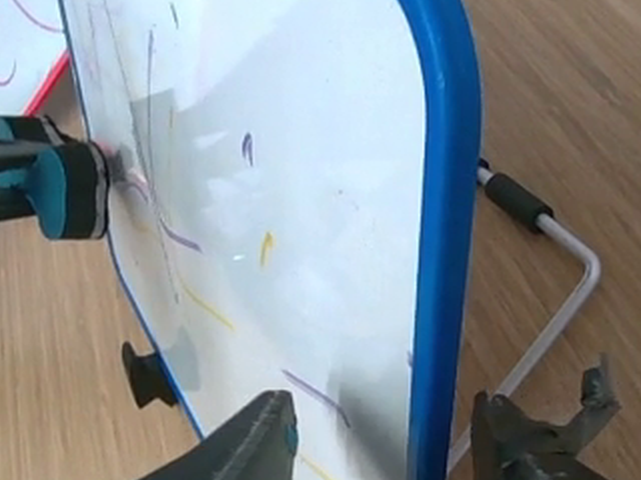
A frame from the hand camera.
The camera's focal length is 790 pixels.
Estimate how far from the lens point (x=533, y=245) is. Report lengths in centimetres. ~25.7 centimetres
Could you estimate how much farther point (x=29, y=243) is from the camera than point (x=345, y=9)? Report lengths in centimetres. ~47.3 centimetres
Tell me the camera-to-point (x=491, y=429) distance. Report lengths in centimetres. ~12.1 centimetres
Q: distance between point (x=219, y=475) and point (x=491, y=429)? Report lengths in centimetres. ~4.6 centimetres
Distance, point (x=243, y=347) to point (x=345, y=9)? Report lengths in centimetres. ~12.0 centimetres
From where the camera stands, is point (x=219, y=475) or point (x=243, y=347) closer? point (x=219, y=475)
